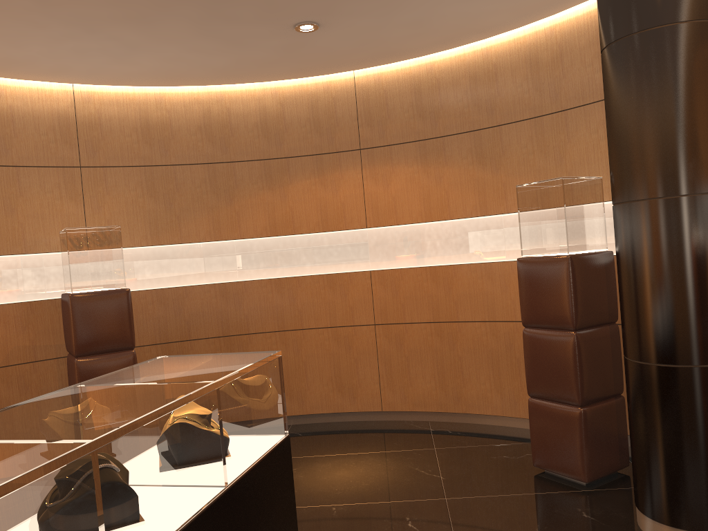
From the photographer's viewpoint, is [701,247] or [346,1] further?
[346,1]

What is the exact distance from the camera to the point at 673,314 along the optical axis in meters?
3.04

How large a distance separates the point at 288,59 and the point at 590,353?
3.36m

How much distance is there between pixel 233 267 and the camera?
5.91 metres

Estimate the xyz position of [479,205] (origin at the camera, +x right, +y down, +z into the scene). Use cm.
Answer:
(109, -53, 533)

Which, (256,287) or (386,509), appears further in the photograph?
(256,287)

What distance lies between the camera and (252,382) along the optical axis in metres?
2.39

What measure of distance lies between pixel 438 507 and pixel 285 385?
2457 millimetres

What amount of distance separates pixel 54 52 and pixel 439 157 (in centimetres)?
320

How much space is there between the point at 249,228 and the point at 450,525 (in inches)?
133

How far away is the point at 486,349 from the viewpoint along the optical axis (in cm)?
538

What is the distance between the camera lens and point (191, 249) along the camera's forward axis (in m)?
5.83

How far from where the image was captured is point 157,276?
5738 millimetres

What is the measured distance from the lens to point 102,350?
4732 millimetres

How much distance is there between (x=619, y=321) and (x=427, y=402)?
6.28 ft

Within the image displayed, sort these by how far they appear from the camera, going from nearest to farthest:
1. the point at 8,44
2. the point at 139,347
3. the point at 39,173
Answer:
1. the point at 8,44
2. the point at 39,173
3. the point at 139,347

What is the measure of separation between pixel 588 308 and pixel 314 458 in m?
2.46

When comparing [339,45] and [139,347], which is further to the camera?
[139,347]

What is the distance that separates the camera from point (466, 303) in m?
5.46

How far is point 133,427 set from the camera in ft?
5.38

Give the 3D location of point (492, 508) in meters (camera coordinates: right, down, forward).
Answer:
(0.85, 1.48, 3.75)

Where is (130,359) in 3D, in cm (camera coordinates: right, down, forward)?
(-176, 74, 483)

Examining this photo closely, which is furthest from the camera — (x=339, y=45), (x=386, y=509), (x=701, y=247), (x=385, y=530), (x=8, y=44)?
(x=339, y=45)
